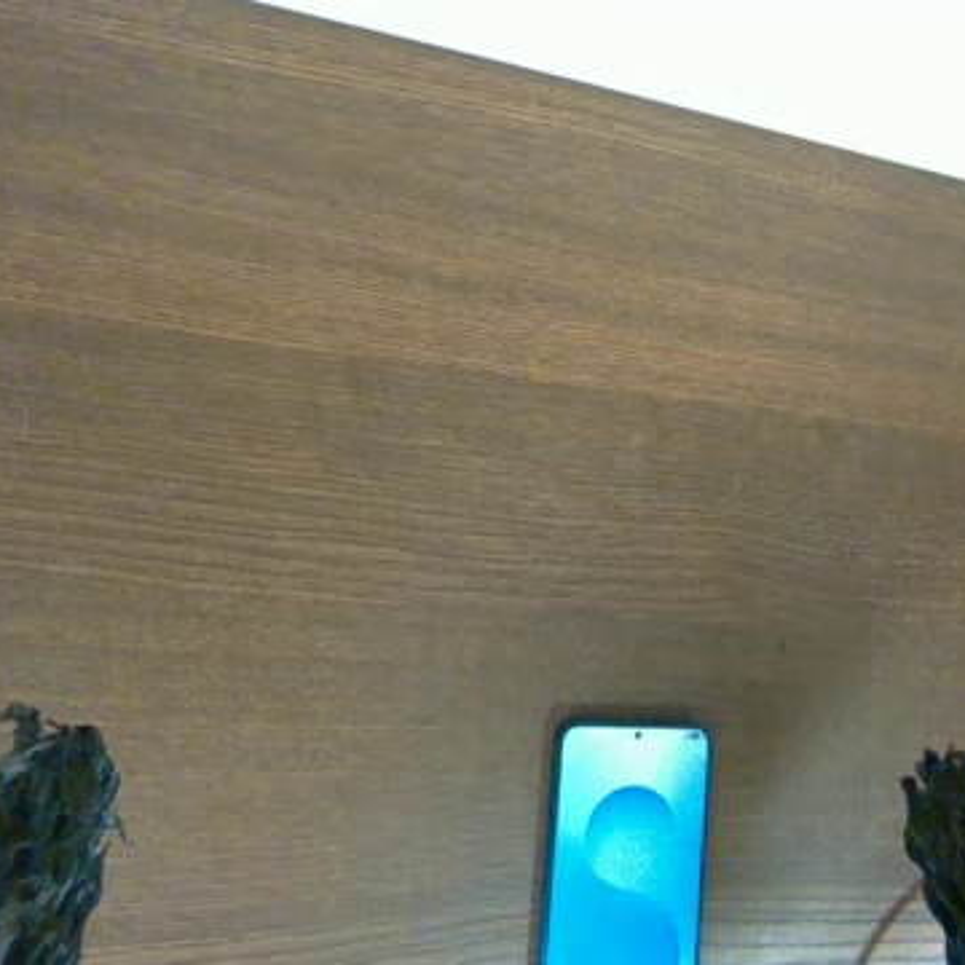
What is the depth value of the phone? Use cm. Tell me briefly.
Answer:
Around 39.2 cm.
In the left-right direction, how far is the phone from the fingers? Use cm. Tell me briefly.
Answer:
4.4 cm right, roughly.
Robot, how far up or down in your own frame do you need to shift to line up with the phone? Use cm. Tell me briefly.
Answer:
It's 24.6 cm down.
